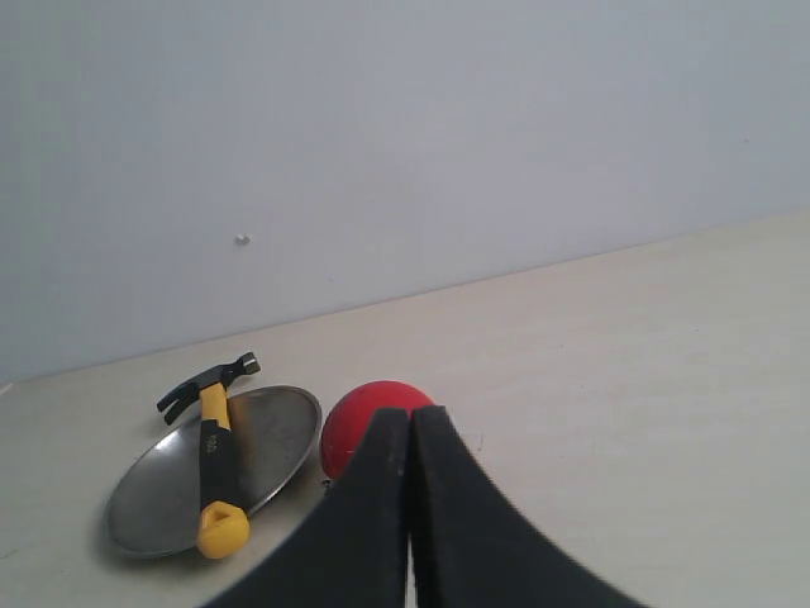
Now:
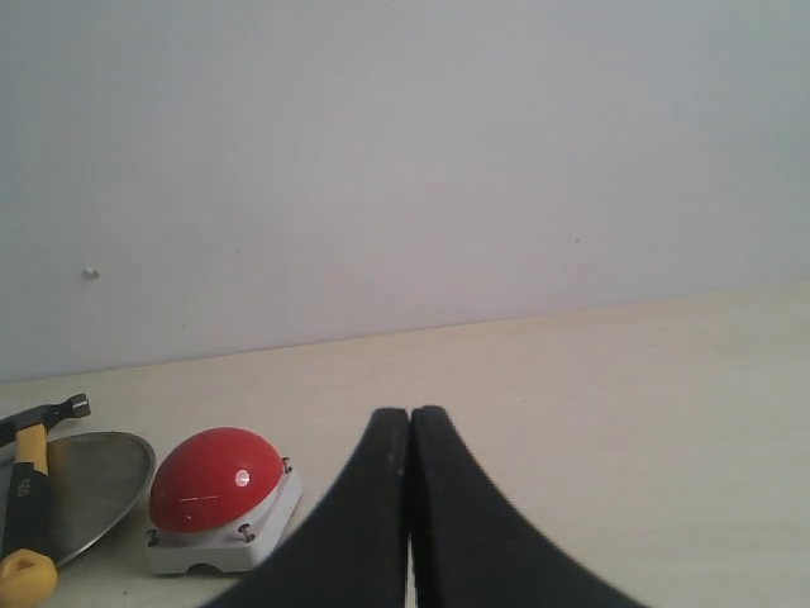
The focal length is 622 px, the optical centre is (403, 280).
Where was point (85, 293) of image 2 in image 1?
[239, 259]
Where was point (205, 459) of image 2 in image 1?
[365, 412]
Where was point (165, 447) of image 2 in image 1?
[330, 399]
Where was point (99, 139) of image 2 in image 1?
[229, 111]
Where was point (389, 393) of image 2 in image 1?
[539, 331]
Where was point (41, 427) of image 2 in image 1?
[219, 386]
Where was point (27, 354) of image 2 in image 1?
[199, 318]
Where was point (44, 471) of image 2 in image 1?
[227, 427]
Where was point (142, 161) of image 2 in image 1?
[270, 126]
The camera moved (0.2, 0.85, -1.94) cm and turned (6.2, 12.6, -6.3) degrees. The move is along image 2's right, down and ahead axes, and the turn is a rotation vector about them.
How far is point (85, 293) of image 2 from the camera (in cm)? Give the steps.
In image 1: (239, 259)
Lens distortion: small
Corrected for the turn = (239, 259) rotated by (-6.2, -12.6, 6.3) degrees = (81, 300)
Shift in y = 300 - 293 = 7 px, too small to triangulate
Depth ≈ 72.9 cm
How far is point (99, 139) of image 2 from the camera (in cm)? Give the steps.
In image 1: (229, 111)
Lens distortion: small
Corrected for the turn = (229, 111) rotated by (-6.2, -12.6, 6.3) degrees = (94, 143)
Shift in x = 94 - 99 = -5 px, too small to triangulate
Depth ≈ 65.4 cm
